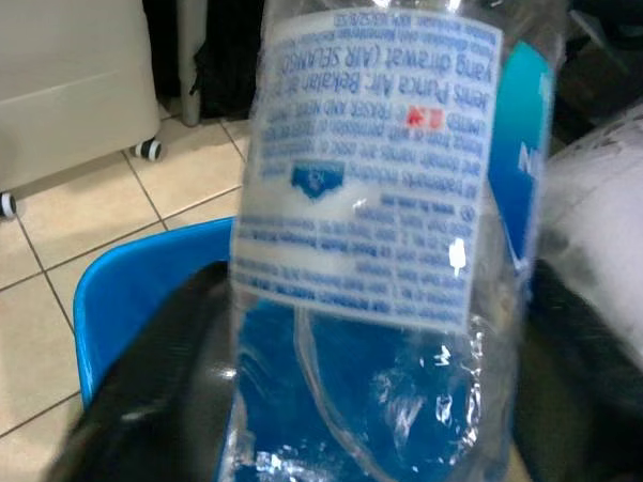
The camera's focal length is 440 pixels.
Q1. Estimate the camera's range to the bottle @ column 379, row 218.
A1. 6.2 cm

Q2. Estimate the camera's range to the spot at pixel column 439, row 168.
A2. 6.2 cm

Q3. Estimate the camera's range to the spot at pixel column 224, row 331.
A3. 7.2 cm

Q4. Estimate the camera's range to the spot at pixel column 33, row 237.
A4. 72.5 cm

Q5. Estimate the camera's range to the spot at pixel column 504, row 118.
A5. 6.3 cm

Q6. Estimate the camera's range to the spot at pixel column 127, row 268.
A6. 39.1 cm

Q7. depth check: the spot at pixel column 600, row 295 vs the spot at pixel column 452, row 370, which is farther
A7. The spot at pixel column 600, row 295

